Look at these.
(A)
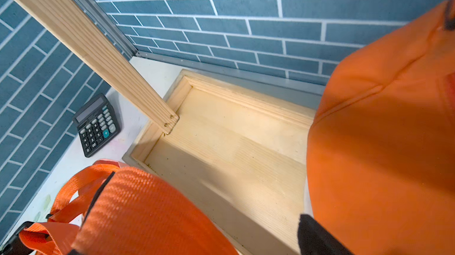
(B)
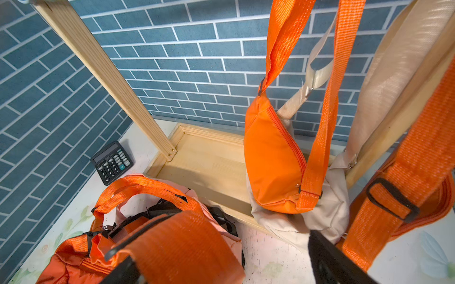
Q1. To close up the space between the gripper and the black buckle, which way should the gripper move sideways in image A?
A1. left

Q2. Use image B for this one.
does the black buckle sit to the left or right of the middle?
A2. right

